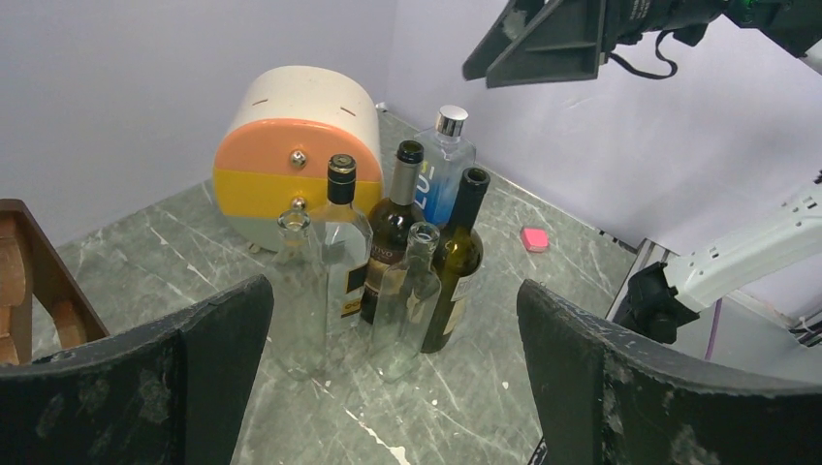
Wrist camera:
Operator: If the gripper's lateral error is its position minus the blue bottle near 449,149's, with rightward positive in the camera view, is that error positive or negative?
Robot: negative
Operator: Sweeping left in the camera image, does the gripper travel away from or toward the blue bottle near 449,149?
Robot: away from
